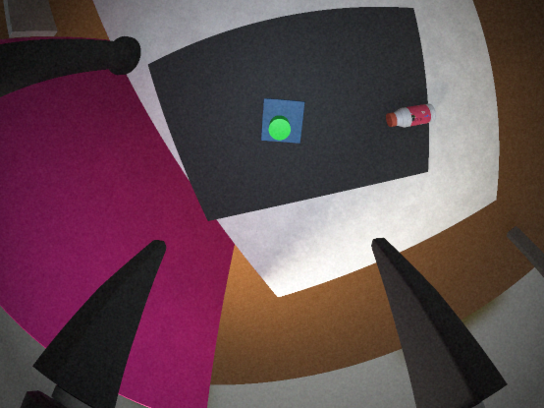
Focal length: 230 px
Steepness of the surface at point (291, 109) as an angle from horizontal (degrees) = 0
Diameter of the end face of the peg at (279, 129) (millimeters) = 40
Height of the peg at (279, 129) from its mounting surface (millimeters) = 45
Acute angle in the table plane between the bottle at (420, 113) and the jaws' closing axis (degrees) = 14
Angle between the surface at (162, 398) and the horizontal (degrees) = 90
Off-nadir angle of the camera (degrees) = 31
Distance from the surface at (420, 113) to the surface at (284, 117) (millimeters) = 293
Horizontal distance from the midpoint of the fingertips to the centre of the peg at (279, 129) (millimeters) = 19
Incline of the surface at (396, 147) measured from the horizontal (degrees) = 0
